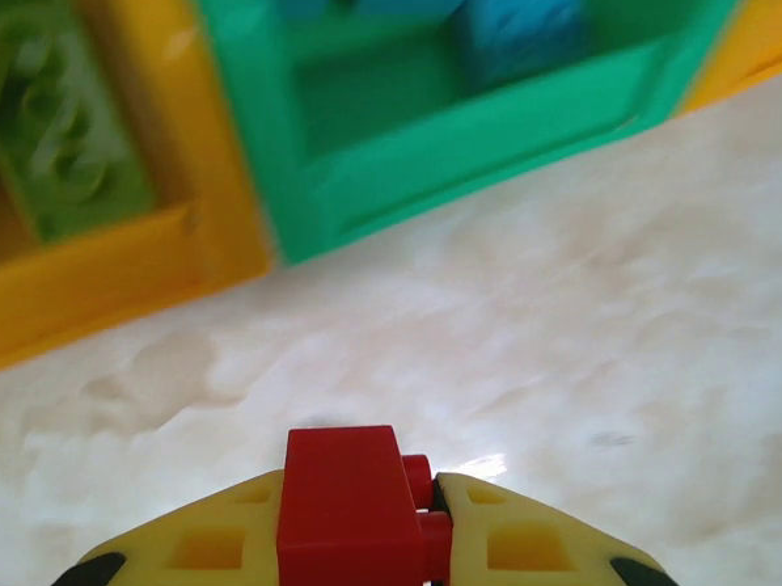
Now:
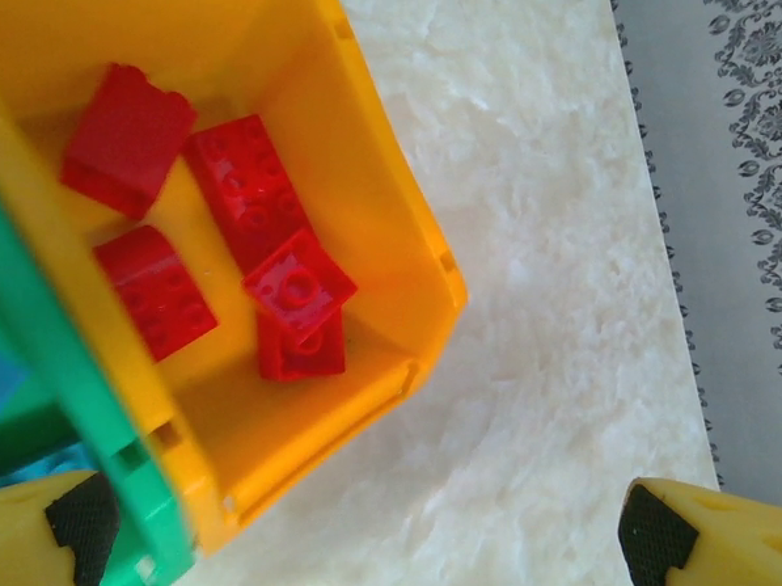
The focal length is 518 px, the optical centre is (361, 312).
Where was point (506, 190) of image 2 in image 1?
out of view
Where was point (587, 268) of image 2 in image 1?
out of view
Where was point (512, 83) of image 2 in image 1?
out of view
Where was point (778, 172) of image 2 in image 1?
out of view
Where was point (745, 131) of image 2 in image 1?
out of view
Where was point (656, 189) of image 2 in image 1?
out of view
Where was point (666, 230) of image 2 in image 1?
out of view
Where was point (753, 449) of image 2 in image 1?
out of view
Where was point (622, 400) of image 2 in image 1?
out of view
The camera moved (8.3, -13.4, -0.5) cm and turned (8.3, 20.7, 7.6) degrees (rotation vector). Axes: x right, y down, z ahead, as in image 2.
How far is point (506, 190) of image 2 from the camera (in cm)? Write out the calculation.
In image 1: out of view, so can't triangulate
Estimated depth ≈ 32.9 cm
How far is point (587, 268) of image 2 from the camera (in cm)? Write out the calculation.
In image 1: out of view, so can't triangulate
Estimated depth ≈ 37.0 cm
